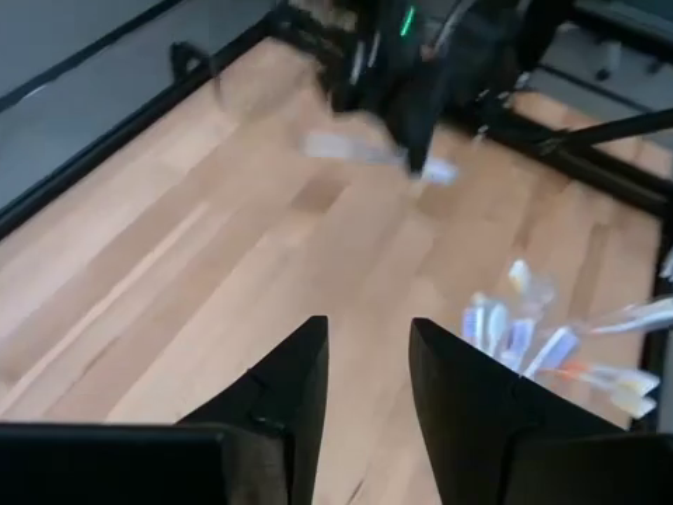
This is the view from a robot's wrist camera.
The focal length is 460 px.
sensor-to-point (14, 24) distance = 212.2 cm
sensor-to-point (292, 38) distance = 80.7 cm
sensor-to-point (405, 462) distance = 45.2 cm
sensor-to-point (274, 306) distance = 52.4 cm
